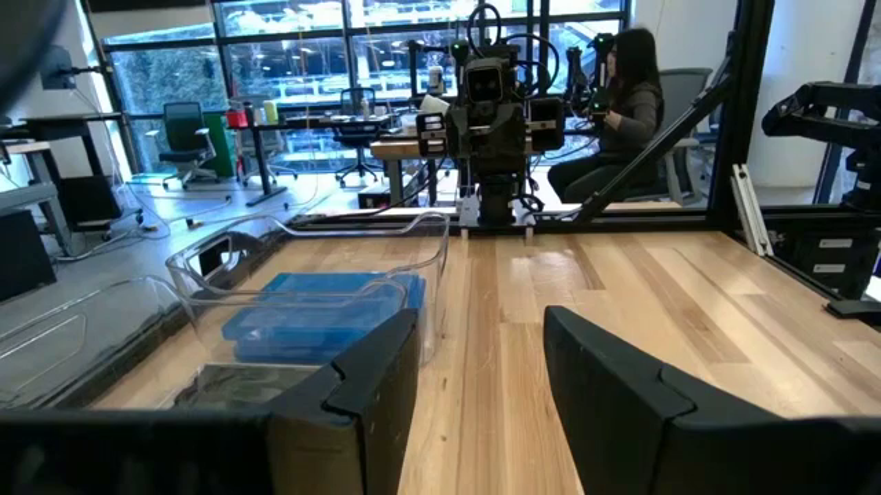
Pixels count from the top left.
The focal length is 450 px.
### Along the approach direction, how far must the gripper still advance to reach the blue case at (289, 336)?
The blue case at (289, 336) is 27.3 centimetres ahead.

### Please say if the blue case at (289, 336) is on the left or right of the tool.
Left!

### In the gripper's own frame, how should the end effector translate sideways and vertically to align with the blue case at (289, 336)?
The gripper should go 15.8 centimetres left and 16.4 centimetres down.

